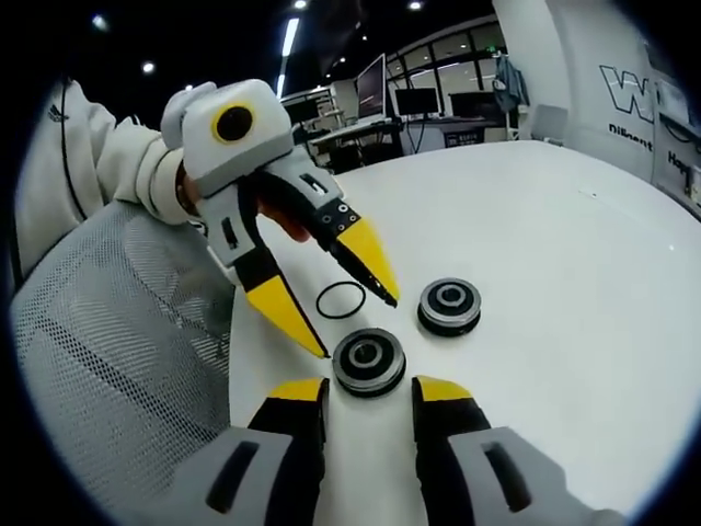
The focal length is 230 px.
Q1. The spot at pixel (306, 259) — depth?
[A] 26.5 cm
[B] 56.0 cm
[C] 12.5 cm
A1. [A]

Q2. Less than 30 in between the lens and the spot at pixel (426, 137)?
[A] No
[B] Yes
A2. [A]

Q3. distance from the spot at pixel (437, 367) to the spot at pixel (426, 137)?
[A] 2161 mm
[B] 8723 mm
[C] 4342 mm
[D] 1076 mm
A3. [A]

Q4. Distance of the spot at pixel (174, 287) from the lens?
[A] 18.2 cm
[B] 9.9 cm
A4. [A]

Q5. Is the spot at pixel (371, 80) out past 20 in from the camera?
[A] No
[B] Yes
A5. [B]

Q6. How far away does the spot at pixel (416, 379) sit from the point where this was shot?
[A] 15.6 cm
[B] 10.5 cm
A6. [B]

